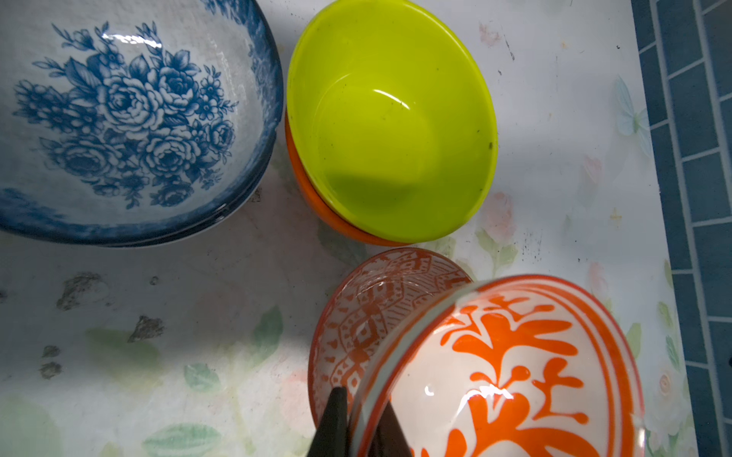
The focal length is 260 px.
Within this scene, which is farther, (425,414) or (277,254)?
(277,254)

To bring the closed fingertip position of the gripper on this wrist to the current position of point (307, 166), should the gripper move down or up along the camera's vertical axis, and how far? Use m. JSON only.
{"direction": "up", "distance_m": 0.081}

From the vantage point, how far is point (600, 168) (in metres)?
0.324

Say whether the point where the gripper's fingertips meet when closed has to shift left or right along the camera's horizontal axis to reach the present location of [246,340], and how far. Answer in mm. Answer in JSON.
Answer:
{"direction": "left", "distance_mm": 69}

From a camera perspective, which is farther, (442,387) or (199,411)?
(199,411)

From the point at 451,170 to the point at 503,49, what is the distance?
0.231m

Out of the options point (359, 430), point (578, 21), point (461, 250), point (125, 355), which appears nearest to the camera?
point (359, 430)

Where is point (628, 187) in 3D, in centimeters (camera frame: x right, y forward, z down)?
(36.3, 34.3, -7.1)

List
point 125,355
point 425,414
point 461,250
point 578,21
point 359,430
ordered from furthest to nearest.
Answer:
point 578,21, point 461,250, point 125,355, point 425,414, point 359,430

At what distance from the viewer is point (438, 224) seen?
134 mm

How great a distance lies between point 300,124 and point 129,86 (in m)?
0.088

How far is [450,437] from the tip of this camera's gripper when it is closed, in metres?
0.059

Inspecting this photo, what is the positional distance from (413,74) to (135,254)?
0.184 m

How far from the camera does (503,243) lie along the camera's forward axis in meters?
0.247

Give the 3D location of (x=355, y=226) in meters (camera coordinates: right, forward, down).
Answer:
(-0.001, 0.120, -0.007)

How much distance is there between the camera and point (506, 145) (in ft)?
0.865

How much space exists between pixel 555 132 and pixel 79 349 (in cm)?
44.2

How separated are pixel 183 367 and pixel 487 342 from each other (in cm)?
16.4

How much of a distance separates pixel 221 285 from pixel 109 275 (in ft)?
0.182

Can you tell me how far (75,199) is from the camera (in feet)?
0.367

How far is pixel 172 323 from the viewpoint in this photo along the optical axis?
14.7 cm

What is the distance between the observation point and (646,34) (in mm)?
406

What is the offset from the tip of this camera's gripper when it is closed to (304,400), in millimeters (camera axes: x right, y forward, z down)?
(-35, 73, 46)

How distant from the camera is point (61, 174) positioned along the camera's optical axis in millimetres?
117

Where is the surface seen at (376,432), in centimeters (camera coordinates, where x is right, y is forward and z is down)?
(0.5, 7.1, 4.9)

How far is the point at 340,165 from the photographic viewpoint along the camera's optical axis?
153 mm

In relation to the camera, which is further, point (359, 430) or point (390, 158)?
point (390, 158)
